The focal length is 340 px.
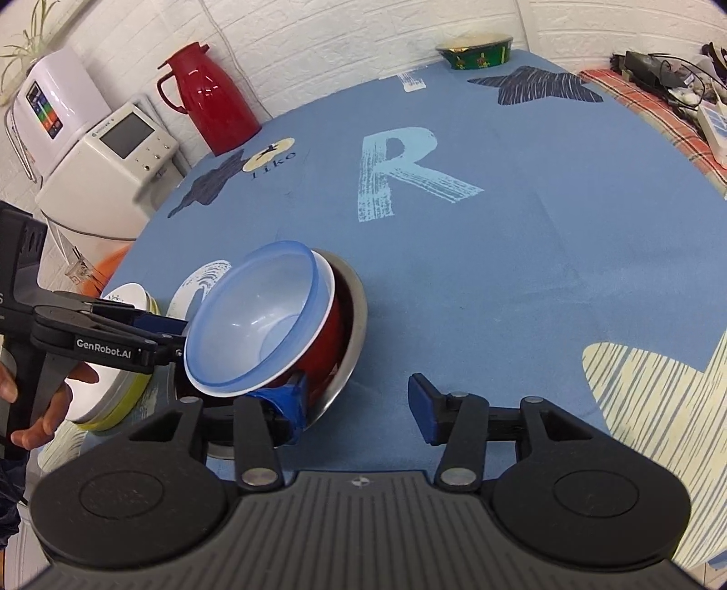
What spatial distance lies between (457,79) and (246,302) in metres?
0.540

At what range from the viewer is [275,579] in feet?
0.108

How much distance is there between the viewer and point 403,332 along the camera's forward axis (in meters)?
0.208

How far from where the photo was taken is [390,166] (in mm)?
348

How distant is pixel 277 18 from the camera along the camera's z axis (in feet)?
1.820

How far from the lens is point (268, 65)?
647 millimetres

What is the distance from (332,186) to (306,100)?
517mm

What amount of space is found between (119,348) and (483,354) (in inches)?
7.89

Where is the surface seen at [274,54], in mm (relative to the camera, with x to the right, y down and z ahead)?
(-209, -570, 626)

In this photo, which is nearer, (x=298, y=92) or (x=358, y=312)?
(x=358, y=312)

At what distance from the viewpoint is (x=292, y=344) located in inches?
5.01

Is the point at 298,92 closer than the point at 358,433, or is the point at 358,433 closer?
the point at 358,433

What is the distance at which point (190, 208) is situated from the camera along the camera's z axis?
0.533 m

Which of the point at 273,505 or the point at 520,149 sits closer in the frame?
the point at 273,505

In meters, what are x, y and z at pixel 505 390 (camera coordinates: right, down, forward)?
(0.073, 0.049, 0.160)

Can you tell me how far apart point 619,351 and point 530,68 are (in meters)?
0.547

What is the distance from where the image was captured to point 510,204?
0.244m

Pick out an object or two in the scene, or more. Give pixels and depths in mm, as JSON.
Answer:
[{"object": "red thermos", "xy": [208, 107], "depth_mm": 625}, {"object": "red bowl", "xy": [325, 336], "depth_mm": 133}, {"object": "yellow-rimmed dish", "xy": [125, 404], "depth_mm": 248}, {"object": "steel bowl", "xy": [356, 317], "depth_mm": 147}, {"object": "green bowl", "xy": [477, 52], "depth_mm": 474}]
